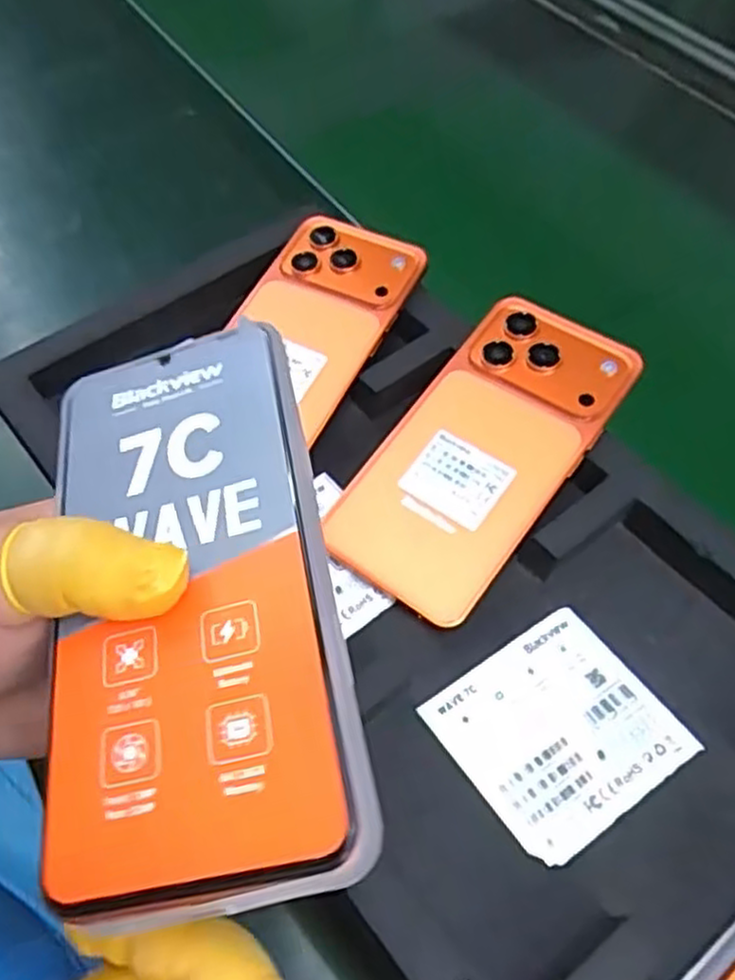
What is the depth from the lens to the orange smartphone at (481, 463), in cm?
34.5
